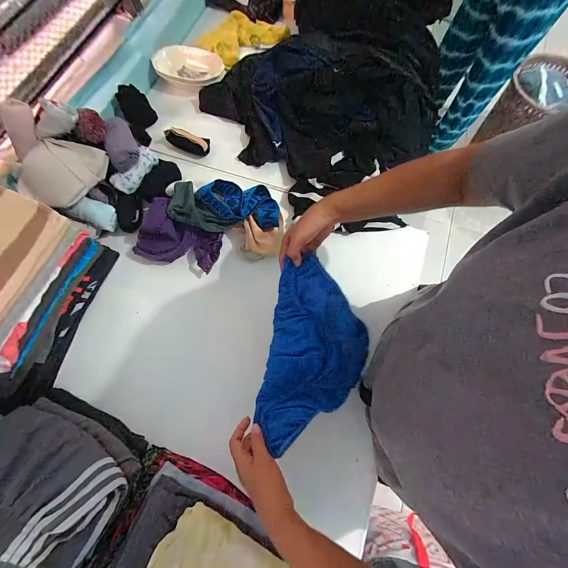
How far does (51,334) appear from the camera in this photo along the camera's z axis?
465 millimetres

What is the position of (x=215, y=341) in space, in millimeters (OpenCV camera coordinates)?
(-141, 120, 540)

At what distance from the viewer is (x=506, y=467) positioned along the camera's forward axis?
16.6cm

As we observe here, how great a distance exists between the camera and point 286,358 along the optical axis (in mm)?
401

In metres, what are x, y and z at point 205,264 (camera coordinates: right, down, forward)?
(-0.161, -0.041, 0.534)

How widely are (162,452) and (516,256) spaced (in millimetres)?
565

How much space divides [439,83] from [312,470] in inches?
61.54

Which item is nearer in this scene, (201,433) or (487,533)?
(487,533)

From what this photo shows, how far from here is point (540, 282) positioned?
0.192 metres

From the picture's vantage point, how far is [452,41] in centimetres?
107.2

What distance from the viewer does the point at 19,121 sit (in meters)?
0.473

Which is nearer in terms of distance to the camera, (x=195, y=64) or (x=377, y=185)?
(x=377, y=185)

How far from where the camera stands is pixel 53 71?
1.951ft

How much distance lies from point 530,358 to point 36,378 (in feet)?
2.149

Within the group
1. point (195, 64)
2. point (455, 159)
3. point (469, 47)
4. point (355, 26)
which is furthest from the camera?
point (469, 47)

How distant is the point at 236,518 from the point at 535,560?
0.378 metres

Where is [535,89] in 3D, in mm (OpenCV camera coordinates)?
(1059, -818, 1099)

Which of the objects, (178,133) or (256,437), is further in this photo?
(178,133)

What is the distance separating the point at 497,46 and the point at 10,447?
1632 millimetres

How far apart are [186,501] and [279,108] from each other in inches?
31.39

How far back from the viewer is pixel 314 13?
770mm

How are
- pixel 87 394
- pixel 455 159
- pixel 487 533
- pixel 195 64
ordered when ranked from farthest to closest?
pixel 195 64 → pixel 87 394 → pixel 455 159 → pixel 487 533

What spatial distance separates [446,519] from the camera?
0.666ft
